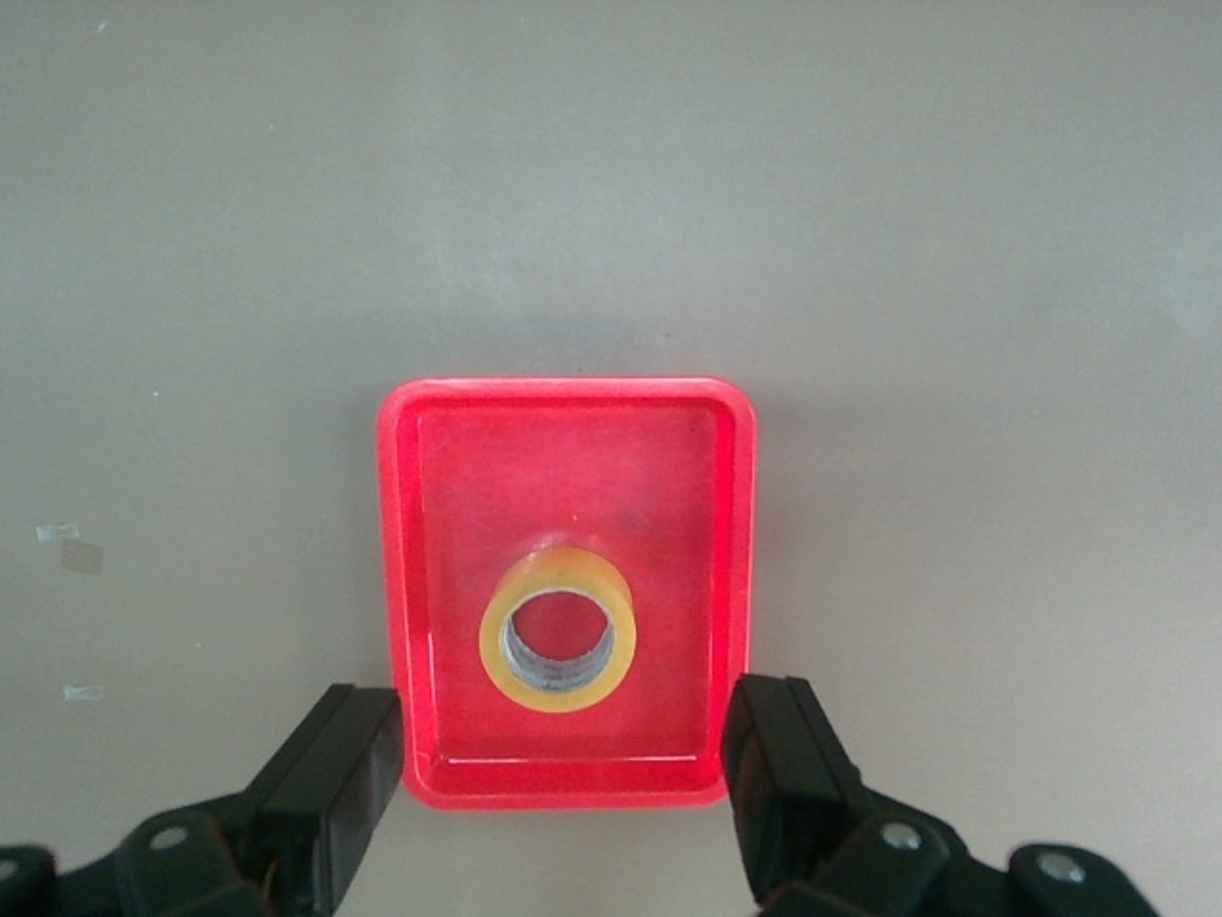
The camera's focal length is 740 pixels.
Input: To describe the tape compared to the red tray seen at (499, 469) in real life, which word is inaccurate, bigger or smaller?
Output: bigger
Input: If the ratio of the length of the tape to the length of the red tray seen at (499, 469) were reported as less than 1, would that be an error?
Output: no
